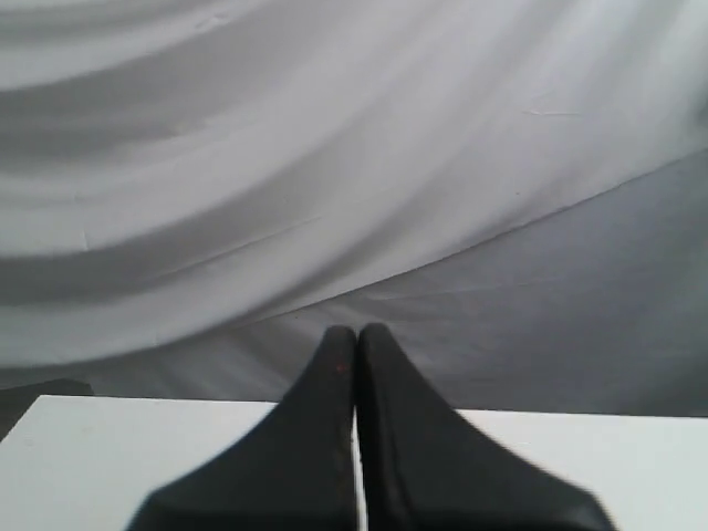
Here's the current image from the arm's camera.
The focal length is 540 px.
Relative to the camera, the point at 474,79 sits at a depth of 966 mm.
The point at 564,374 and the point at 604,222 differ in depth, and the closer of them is the point at 604,222.
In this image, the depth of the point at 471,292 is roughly 1209 mm.
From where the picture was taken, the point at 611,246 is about 1143 mm away.
